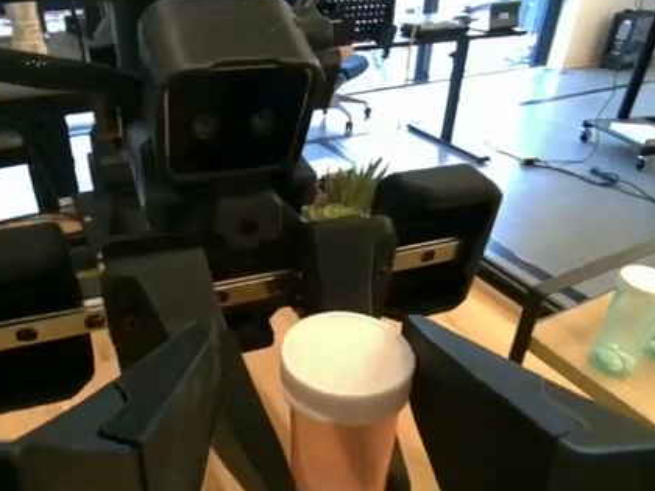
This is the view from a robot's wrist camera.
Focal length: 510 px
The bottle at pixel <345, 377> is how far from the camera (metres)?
Around 0.10 metres.
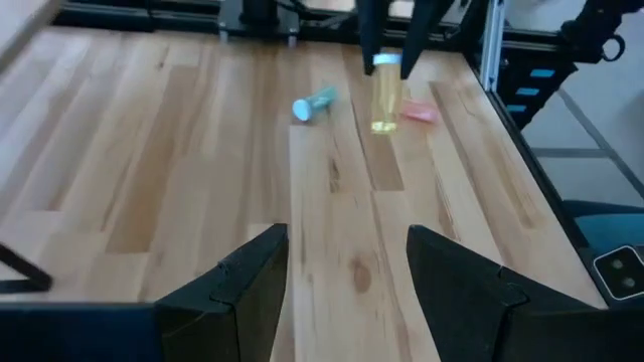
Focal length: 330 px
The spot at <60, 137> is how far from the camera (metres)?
Around 0.35 metres.
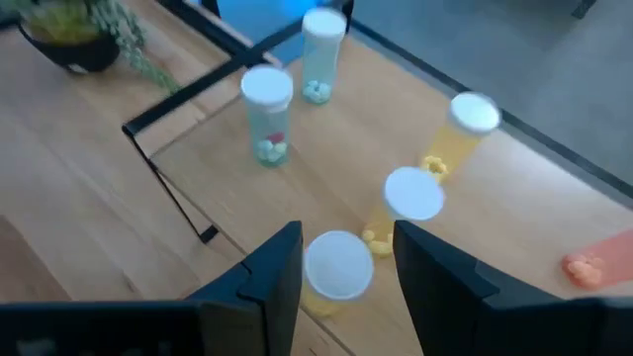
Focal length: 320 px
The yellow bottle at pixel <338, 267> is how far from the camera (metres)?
Around 0.12 metres.
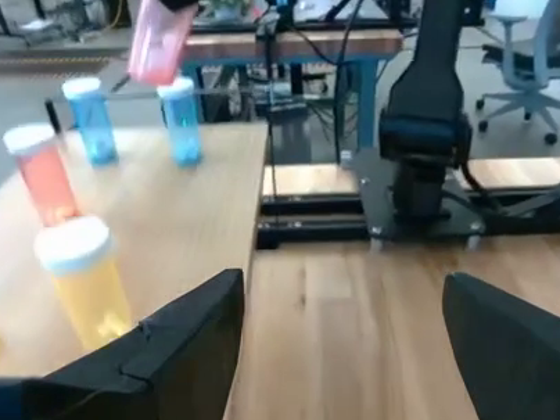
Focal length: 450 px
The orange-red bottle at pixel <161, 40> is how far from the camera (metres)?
Around 0.27 metres.
